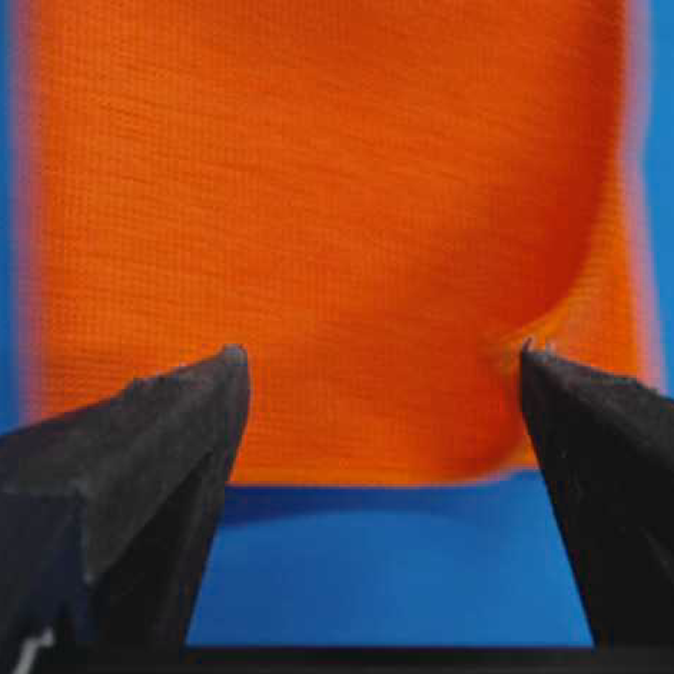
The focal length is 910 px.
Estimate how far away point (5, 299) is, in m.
0.203
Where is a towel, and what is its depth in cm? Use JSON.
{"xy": [318, 213], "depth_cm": 21.3}
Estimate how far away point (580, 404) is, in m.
0.132
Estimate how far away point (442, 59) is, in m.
0.221
